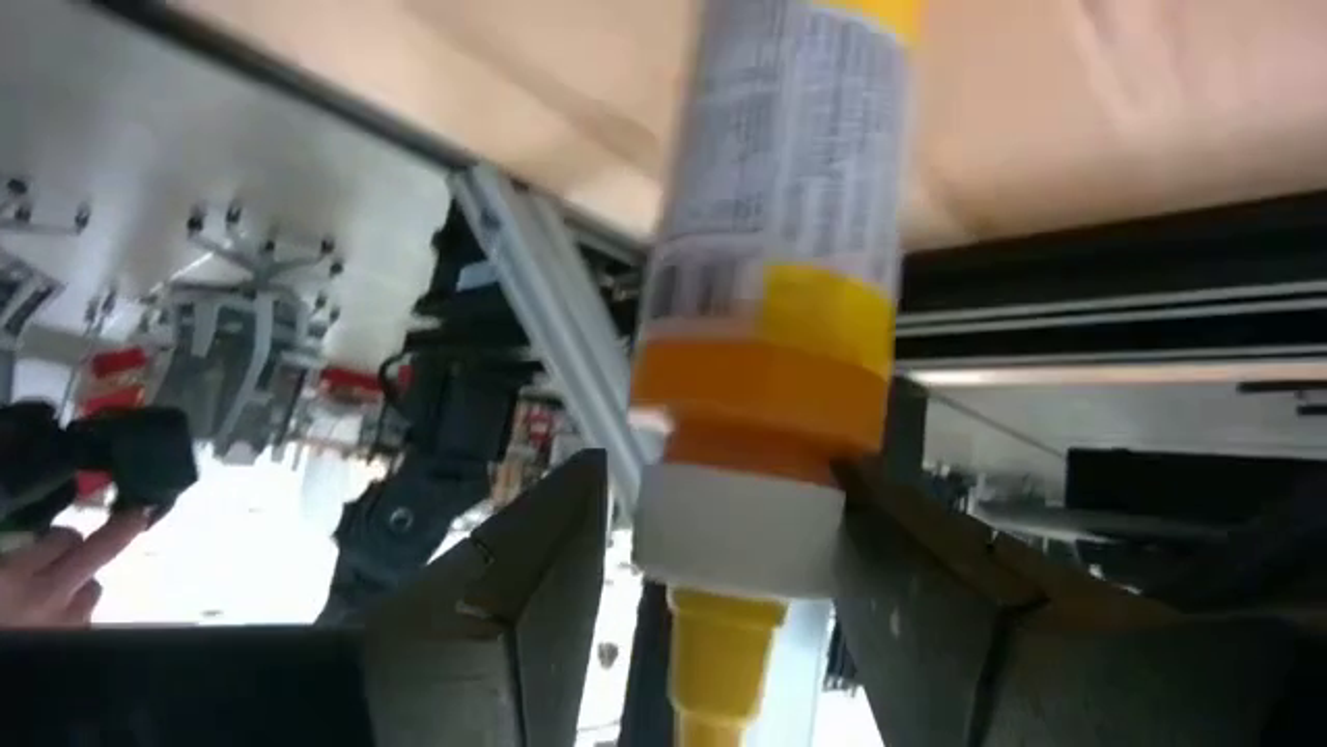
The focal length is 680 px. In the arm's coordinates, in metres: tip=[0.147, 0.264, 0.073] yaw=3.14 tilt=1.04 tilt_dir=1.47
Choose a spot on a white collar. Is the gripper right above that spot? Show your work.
White collar: at (664, 528)
Where the gripper would land: (788, 38)
Error right in the picture ≈ -0.008 m
Error up in the picture ≈ 0.019 m, after correcting for the viewing angle (in raw pixels, the point is below the landing spot)
Picture right, in the arm's axes = (cos(yaw), sin(yaw)) = (cos(3.14), sin(3.14)) = (-1.000, 0.002)
Picture up, in the arm's axes = (-sin(yaw), cos(yaw)) = (-0.002, -1.000)
Move = error right × picture right + error up × picture up = -0.008 × (-1.000, 0.002) + 0.019 × (-0.002, -1.000) = (0.008, -0.019) m
Target = tip + move = (0.147, 0.264) + (0.008, -0.019) = (0.155, 0.245) m
Distance to move = √(0.008² + (-0.019)²) = 0.021 m
Lined up (within 0.02 m)? 0.021 ≥ 0.02, so no
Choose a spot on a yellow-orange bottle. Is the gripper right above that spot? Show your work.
Yellow-orange bottle: at (778, 189)
Where the gripper would land: (788, 38)
Error right in the picture ≈ 0.000 m
Error up in the picture ≈ 0.025 m, after correcting for the viewing angle (in raw pixels, the point is below the landing spot)
Picture right, in the arm's axes = (cos(yaw), sin(yaw)) = (cos(3.14), sin(3.14)) = (-1.000, 0.002)
Picture up, in the arm's axes = (-sin(yaw), cos(yaw)) = (-0.002, -1.000)
Move = error right × picture right + error up × picture up = 0.000 × (-1.000, 0.002) + 0.025 × (-0.002, -1.000) = (0.000, -0.025) m
Target = tip + move = (0.147, 0.264) + (0.000, -0.025) = (0.147, 0.239) m
Distance to move = √(0.000² + (-0.025)²) = 0.025 m
Lined up (within 0.02 m)? 0.025 ≥ 0.02, so no
